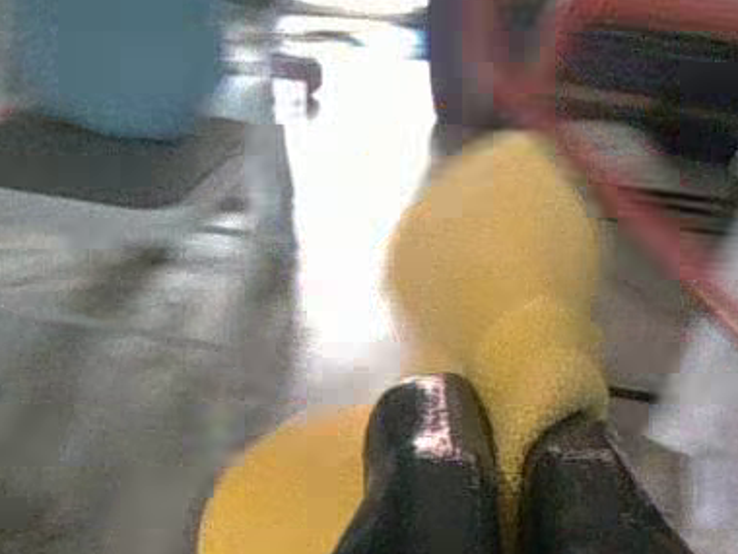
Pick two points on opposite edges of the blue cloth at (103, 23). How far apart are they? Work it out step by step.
True size ≈ 25.1 cm
Opposite edges: (18, 23), (216, 23)
Size in pixels = 216 - 18 = 198 px
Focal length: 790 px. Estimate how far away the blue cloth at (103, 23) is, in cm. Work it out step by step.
Depth = focal length × true size / size in pixels = 790 × 25.1 / 198 = 100.1 cm
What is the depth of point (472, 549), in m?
0.065
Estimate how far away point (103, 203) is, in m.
0.853
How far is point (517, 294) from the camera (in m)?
0.099
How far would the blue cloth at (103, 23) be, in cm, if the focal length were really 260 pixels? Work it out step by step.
Depth = focal length × true size / size in pixels = 260 × 25.1 / 198 = 33.0 cm
